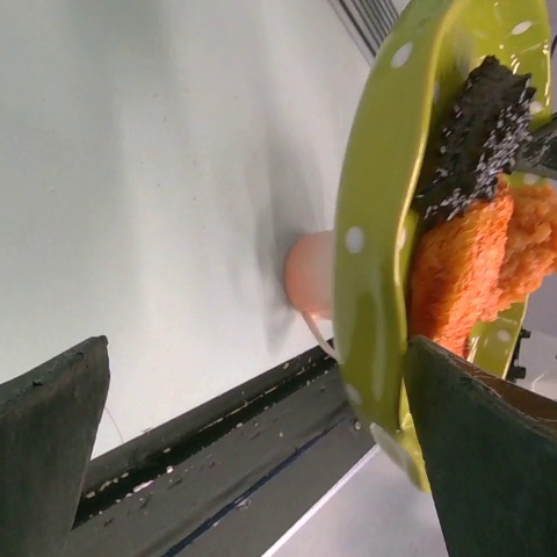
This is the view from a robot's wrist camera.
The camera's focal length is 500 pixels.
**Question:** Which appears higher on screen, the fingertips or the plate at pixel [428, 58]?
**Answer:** the plate at pixel [428, 58]

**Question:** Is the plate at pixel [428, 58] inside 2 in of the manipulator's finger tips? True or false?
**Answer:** false

